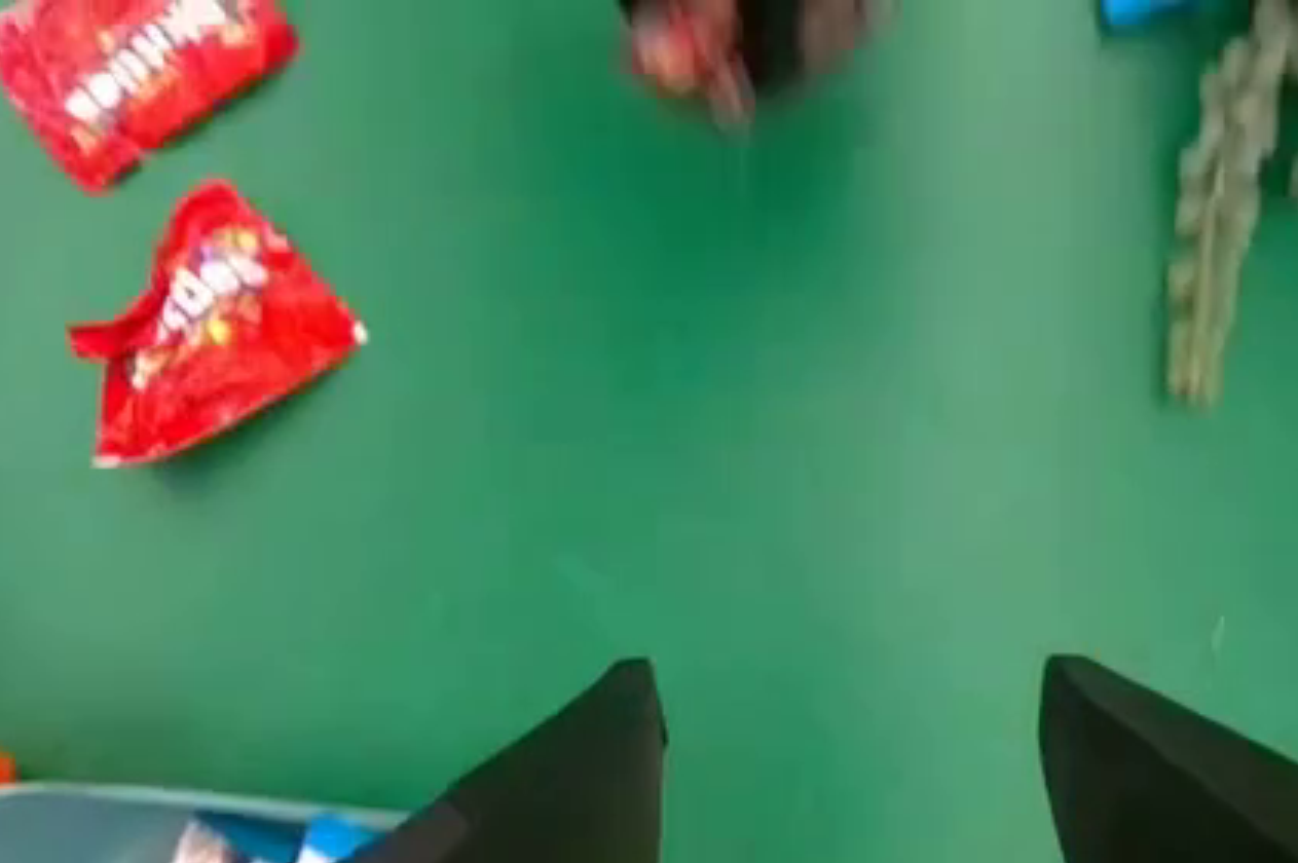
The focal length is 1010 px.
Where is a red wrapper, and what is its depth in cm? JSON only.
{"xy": [115, 66], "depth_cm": 31.9}
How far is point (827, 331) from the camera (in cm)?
29.4
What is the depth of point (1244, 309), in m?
0.288
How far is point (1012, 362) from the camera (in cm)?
28.9
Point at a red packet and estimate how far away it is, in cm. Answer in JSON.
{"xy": [238, 325], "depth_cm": 29.3}
